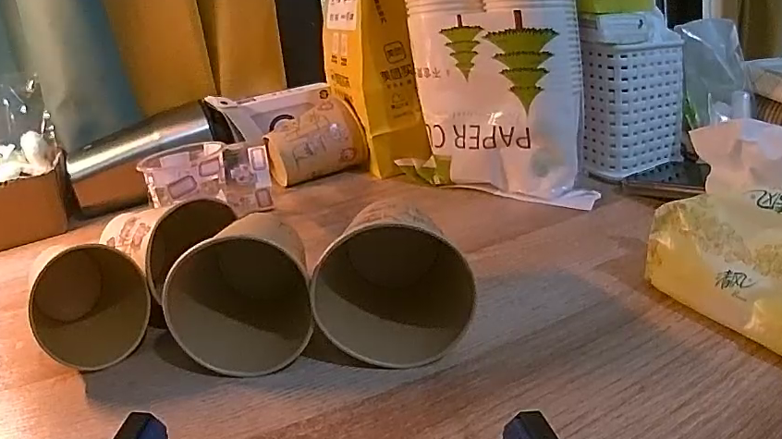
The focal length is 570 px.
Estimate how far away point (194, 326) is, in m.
0.279
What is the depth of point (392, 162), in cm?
51.4
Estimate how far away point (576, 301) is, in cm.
29.0
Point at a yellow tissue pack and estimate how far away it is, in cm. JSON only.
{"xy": [766, 256], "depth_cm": 21.9}
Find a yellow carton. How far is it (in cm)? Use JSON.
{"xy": [366, 30], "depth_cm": 46.3}
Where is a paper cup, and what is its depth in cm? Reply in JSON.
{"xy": [391, 289], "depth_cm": 30.2}
